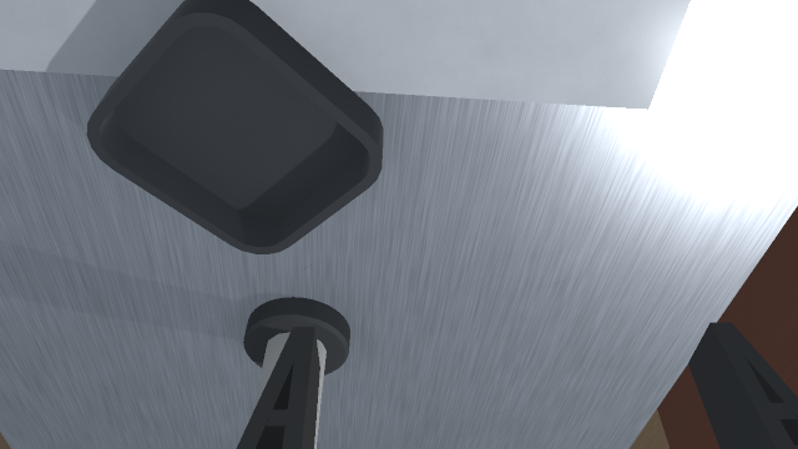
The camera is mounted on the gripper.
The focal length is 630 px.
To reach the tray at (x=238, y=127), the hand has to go left.
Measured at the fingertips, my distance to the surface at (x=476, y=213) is 0.358 m.
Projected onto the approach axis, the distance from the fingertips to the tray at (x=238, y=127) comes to 0.278 m.
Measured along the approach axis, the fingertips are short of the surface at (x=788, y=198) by 0.271 m.
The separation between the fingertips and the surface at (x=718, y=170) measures 0.385 m.
